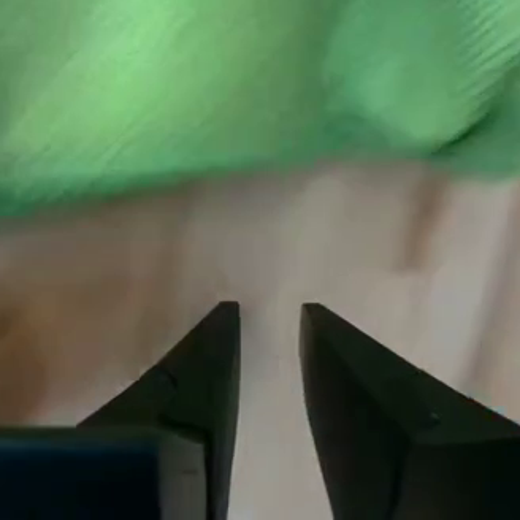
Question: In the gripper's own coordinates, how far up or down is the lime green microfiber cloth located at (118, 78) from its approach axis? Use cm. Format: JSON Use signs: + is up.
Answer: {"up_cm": 5.1}

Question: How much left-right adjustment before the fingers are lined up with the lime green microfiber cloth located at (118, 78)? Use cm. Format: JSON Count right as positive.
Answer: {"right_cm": -2.9}

